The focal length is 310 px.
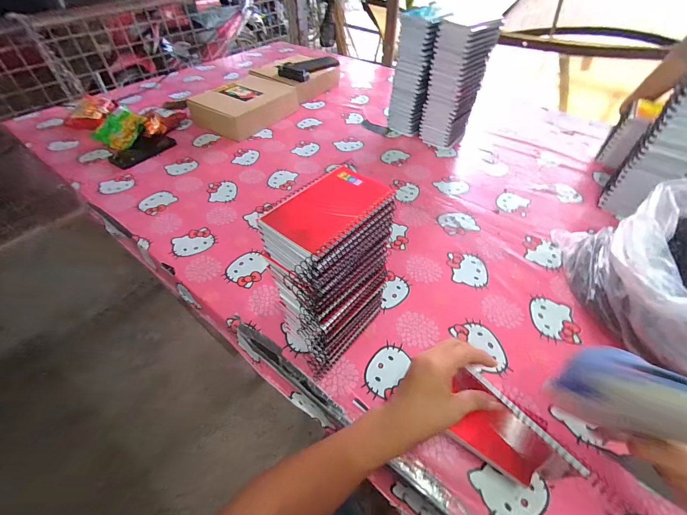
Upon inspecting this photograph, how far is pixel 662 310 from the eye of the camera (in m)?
0.388

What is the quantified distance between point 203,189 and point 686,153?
97.9 cm

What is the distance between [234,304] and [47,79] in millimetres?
1134

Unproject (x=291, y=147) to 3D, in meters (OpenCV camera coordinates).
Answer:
(-0.147, -0.311, 0.876)

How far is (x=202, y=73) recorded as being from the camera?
1.276m

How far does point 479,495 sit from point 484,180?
0.660 meters

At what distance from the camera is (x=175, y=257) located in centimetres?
58.8

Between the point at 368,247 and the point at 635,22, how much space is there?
1.754m

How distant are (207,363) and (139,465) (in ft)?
1.259

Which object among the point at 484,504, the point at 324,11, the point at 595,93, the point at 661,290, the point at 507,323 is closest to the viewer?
the point at 484,504

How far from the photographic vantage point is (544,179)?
78.3 cm

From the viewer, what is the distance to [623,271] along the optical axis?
43.7cm

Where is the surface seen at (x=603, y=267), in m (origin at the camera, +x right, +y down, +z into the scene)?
(0.444, 0.017, 0.528)

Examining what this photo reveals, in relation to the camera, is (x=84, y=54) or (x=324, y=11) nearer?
(x=84, y=54)

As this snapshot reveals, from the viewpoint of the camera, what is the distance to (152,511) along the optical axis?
1.057 metres

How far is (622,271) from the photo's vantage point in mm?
442

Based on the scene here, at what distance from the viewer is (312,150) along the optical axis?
87.4cm

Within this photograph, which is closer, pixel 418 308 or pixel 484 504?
pixel 484 504

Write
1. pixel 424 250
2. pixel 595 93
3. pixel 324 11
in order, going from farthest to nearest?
pixel 324 11
pixel 595 93
pixel 424 250

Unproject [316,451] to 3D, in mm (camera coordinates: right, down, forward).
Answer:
(-26, 189, 301)

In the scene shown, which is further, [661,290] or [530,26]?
[530,26]

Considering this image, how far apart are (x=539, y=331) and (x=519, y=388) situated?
0.372 feet

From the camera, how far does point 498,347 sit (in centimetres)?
47.7
